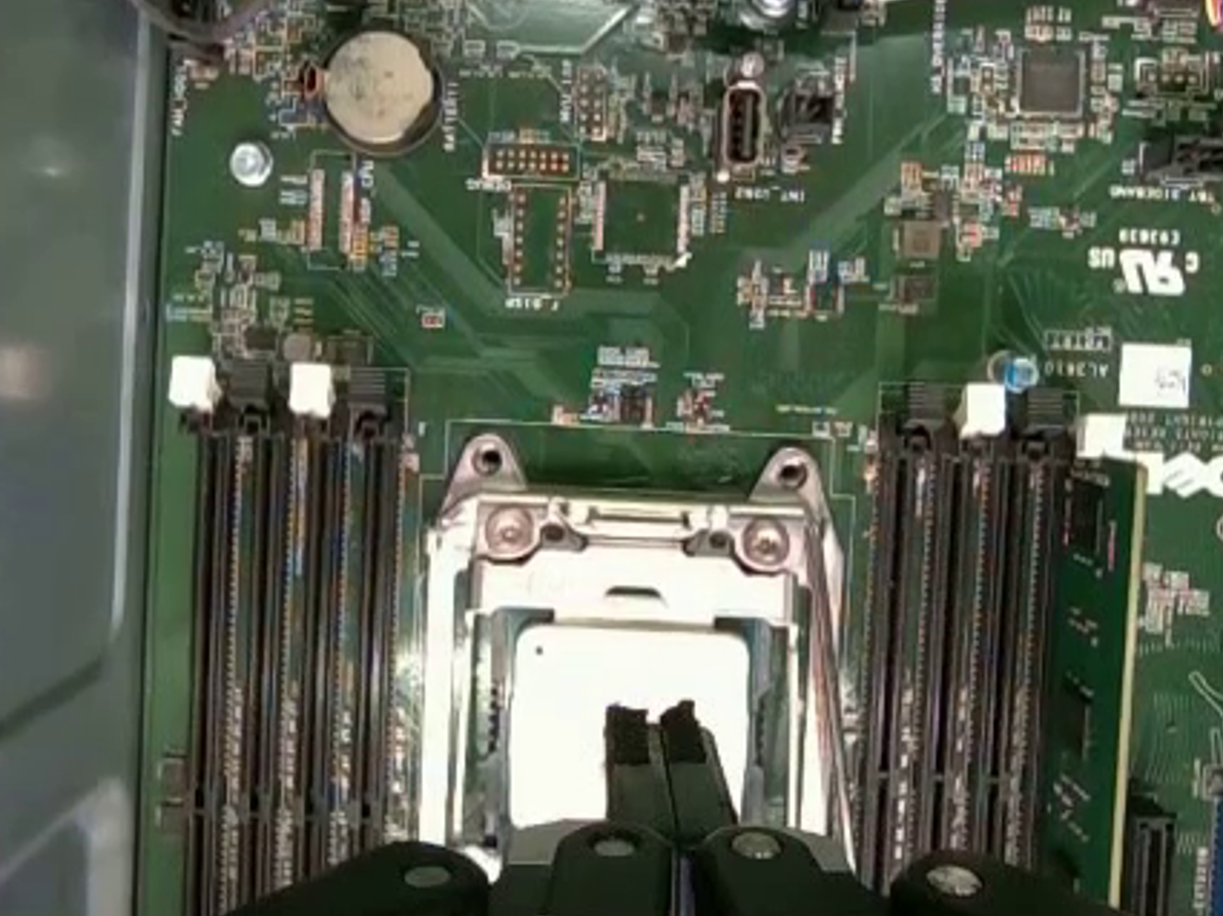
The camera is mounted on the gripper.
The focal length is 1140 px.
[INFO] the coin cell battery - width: 20 millimetres
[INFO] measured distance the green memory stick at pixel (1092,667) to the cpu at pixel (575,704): 89 millimetres
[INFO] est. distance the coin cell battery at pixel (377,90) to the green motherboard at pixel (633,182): 49 millimetres
